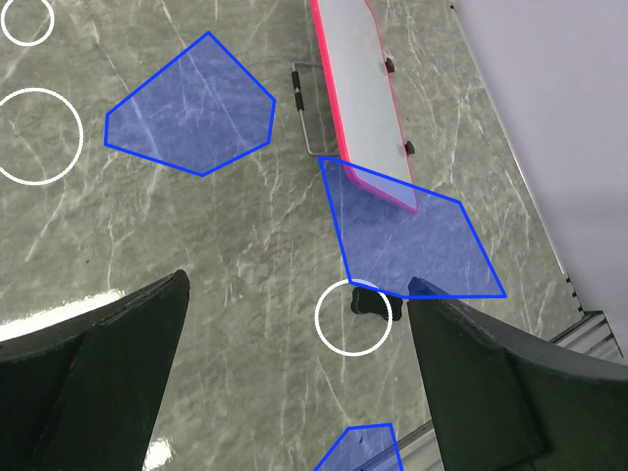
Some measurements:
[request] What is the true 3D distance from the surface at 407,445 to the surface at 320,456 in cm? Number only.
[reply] 12.9
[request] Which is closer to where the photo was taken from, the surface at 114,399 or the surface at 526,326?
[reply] surface at 114,399
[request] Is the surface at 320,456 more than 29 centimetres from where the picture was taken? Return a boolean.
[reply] true
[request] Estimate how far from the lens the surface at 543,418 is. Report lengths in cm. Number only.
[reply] 6.3
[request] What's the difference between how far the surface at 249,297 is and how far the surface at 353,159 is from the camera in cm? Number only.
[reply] 12.4
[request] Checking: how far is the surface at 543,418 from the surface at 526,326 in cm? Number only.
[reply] 68.5
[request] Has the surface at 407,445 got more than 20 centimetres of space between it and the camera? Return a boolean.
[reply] true
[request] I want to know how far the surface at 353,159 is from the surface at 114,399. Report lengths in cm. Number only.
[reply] 29.8
